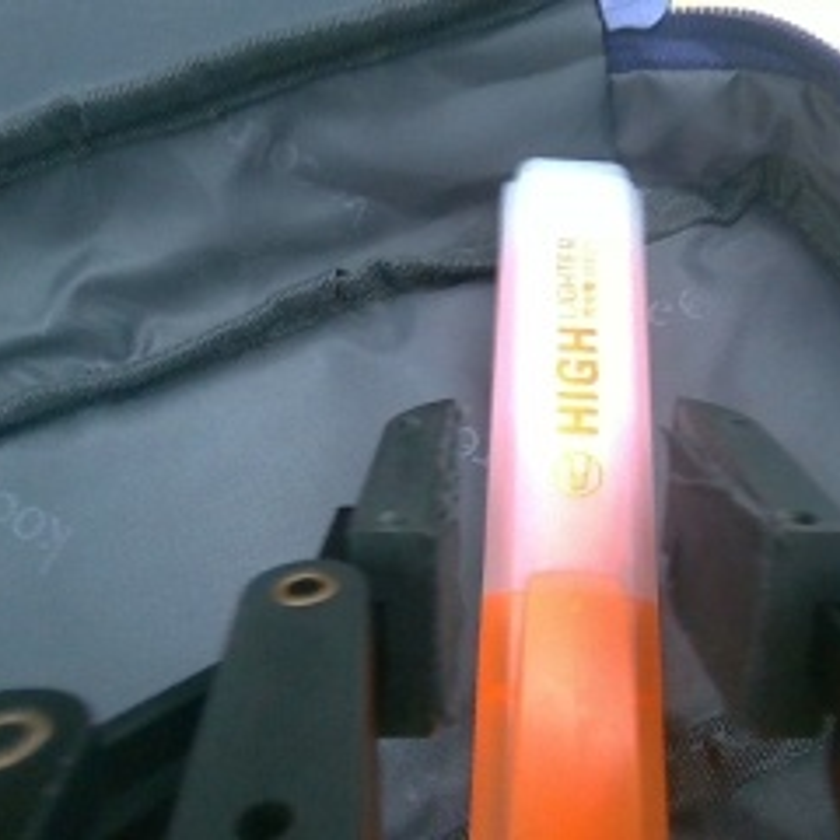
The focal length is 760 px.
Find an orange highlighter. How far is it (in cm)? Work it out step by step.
Location: (568, 526)
Endpoints: (488, 500), (652, 500)
Apparent size = 652 - 488 = 164 px
Physical size: about 1.9 cm
Depth = focal length * physical size / apparent size = 760 * 1.9 / 164 = 8.8 cm
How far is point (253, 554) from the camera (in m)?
0.12
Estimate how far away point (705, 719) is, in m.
0.11
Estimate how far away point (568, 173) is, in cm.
12.5
